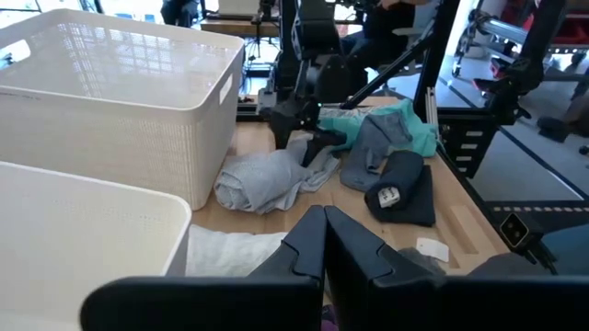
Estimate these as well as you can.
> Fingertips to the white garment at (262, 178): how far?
369 mm
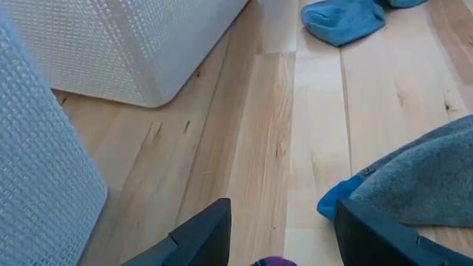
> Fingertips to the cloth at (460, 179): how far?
130 mm
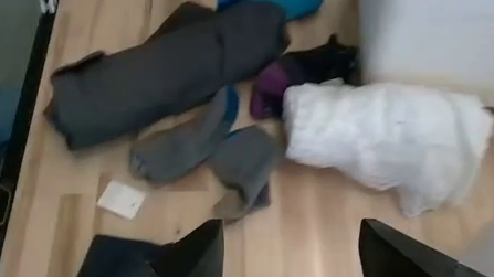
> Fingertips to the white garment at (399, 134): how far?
325 mm
